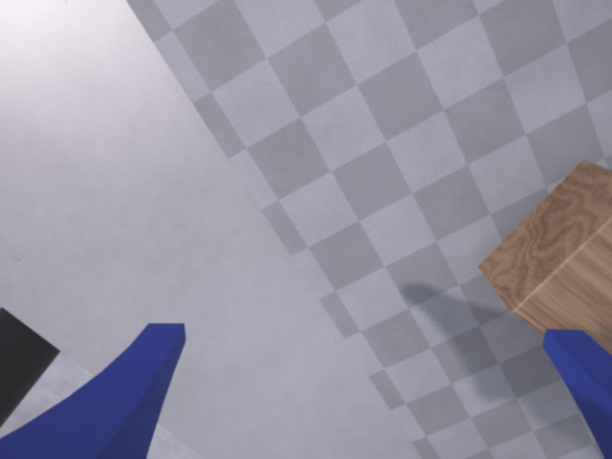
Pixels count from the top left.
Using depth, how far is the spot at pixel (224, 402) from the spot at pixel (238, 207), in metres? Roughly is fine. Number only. 0.09
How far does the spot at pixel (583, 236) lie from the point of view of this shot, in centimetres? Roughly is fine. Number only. 14
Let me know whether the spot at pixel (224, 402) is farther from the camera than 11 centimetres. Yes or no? Yes
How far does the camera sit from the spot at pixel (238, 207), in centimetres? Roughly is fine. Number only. 17
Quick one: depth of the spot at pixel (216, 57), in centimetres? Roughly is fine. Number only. 15
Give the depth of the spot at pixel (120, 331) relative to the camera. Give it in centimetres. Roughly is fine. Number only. 19
